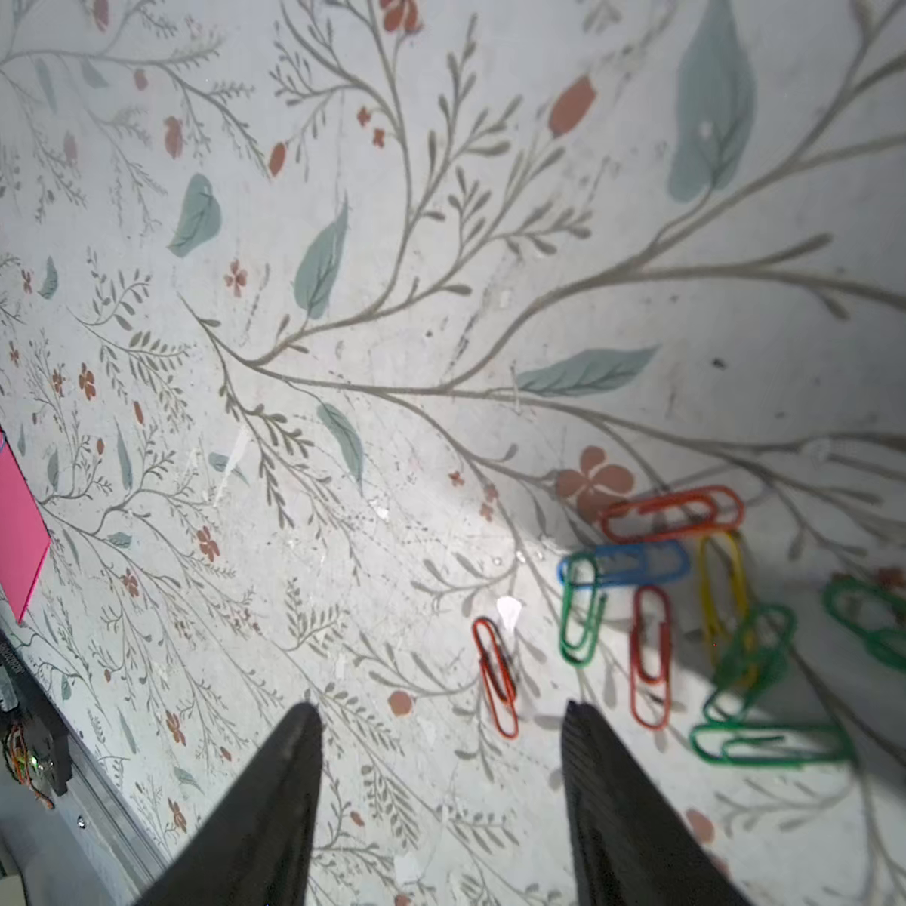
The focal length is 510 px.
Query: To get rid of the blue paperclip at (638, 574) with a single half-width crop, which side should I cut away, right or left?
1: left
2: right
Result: 2: right
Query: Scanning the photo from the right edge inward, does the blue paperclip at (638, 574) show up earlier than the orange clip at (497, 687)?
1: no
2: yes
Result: 2: yes
